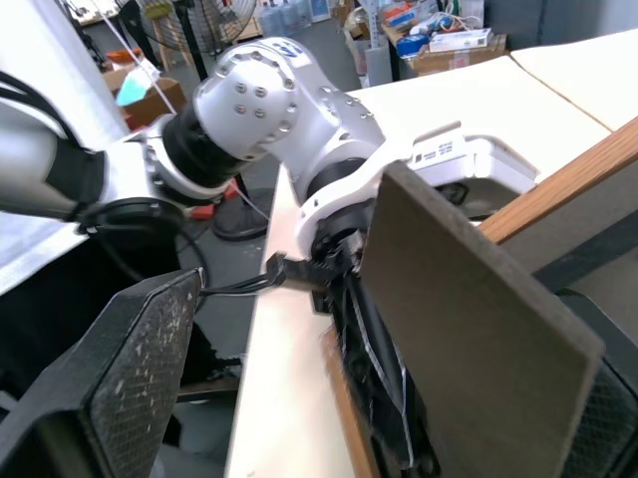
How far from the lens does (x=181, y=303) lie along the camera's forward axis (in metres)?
0.086

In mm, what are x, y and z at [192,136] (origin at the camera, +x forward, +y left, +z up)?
(240, 74, 62)

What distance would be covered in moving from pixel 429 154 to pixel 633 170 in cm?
6.7

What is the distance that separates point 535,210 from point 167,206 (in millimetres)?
232

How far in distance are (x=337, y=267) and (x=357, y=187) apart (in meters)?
0.035

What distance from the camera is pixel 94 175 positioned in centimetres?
25.8

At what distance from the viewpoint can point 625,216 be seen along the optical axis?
104 mm

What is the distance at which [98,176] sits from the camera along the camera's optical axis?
10.17 inches

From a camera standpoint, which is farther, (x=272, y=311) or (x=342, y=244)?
(x=272, y=311)

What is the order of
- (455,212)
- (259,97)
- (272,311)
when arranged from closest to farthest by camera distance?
(455,212) → (259,97) → (272,311)

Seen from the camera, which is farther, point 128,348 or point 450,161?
point 450,161

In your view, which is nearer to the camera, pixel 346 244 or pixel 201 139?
pixel 346 244

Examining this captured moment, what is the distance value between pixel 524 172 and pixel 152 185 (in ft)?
0.728

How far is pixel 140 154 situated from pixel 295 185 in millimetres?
114

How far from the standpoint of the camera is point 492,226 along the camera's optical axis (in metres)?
0.111

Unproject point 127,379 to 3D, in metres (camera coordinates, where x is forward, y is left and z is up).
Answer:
(0.062, 0.030, -0.023)

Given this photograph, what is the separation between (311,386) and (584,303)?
212 millimetres

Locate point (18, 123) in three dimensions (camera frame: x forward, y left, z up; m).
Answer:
(0.228, 0.173, 0.067)

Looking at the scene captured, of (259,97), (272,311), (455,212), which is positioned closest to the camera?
(455,212)

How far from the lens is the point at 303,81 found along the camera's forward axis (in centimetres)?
21.6

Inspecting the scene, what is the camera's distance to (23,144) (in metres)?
0.227

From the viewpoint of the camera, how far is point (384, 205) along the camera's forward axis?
0.224 feet

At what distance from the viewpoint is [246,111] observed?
213 millimetres
